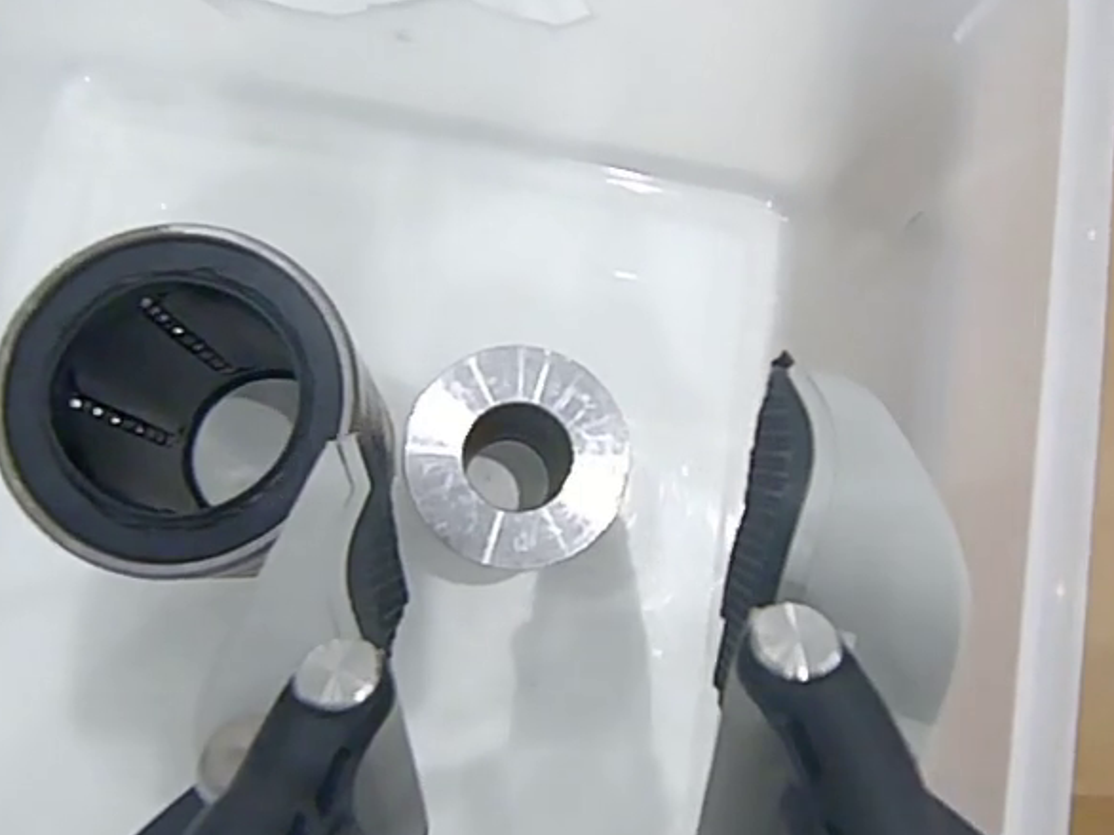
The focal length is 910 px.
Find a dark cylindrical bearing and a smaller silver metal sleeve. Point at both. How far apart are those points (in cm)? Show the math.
Dark cylindrical bearing: at (147, 385), depth ≈ 15.4 cm
Smaller silver metal sleeve: at (527, 419), depth ≈ 15.8 cm
Difference across the image ≈ 6.5 cm
Depth difference = 15.8 - 15.4 = 0.4 cm
Total distance = √(difference across the image² + depth difference²) = √(6.5² + 0.4²) = 6.5 cm
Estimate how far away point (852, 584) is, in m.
0.099
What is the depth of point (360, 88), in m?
0.201
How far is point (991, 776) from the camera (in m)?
0.116
